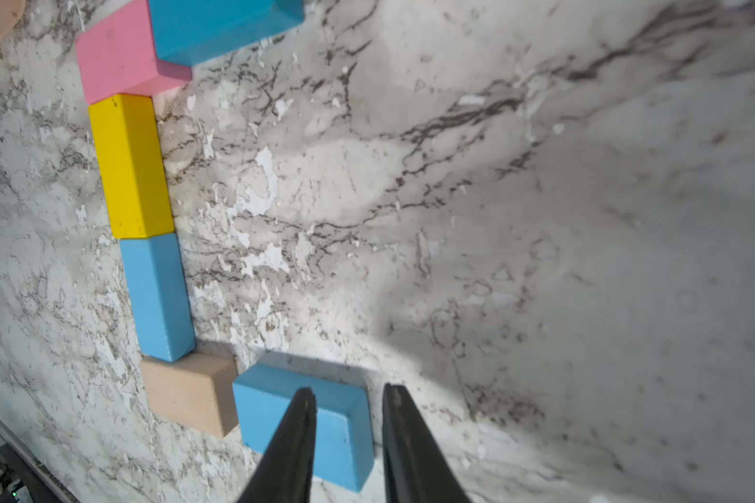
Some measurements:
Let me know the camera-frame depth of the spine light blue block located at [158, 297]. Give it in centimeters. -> 15.2 centimeters.
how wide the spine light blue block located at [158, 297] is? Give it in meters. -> 0.029 meters.
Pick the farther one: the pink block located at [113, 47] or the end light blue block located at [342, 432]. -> The pink block.
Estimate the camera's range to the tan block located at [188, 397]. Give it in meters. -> 0.153 meters.
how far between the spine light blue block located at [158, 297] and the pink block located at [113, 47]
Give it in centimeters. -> 10.3 centimeters.
